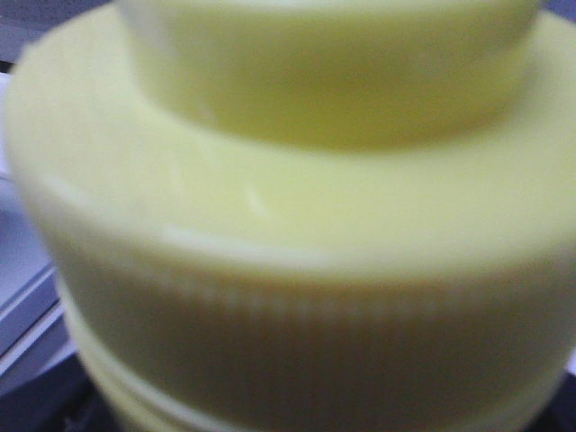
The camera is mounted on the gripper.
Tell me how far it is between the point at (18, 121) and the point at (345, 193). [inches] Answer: Around 5.4 inches.
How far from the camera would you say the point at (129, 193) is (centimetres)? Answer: Around 16.5 centimetres.
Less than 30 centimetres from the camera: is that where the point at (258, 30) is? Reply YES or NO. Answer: YES.
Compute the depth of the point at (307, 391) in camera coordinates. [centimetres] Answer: Around 11.5 centimetres.
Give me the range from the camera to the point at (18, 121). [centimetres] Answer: Around 18.3 centimetres.
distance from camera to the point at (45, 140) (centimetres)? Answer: Around 18.0 centimetres.
